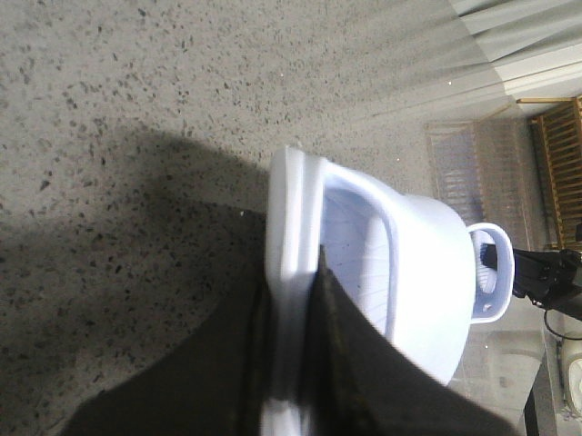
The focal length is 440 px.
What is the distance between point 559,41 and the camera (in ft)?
3.024

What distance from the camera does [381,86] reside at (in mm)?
392

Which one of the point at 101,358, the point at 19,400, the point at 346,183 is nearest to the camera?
the point at 19,400

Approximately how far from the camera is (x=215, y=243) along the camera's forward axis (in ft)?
0.629

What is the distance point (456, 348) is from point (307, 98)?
6.49 inches

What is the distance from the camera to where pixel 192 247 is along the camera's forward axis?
0.181m

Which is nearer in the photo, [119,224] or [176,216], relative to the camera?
[119,224]

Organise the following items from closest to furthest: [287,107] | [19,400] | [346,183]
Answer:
1. [19,400]
2. [346,183]
3. [287,107]

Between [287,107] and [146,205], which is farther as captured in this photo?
[287,107]

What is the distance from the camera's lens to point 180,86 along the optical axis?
18.9cm

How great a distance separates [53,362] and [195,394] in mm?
92

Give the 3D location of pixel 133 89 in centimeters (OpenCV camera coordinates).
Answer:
(-6.0, -4.1, 16.9)

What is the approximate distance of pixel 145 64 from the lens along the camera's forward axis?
0.175 metres

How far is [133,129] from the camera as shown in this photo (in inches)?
6.53

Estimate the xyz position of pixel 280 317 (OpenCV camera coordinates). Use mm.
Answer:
(-3, 30, 111)

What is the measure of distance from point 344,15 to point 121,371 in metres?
0.296

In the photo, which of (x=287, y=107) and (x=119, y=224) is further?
(x=287, y=107)

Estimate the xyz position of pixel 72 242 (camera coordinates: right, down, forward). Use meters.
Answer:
(-0.069, 0.014, 0.140)

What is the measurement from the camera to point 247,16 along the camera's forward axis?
23.8cm

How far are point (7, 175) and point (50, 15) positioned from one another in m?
0.056

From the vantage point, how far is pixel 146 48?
177 millimetres

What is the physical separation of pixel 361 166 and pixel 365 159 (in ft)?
0.038

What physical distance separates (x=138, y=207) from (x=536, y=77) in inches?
45.89
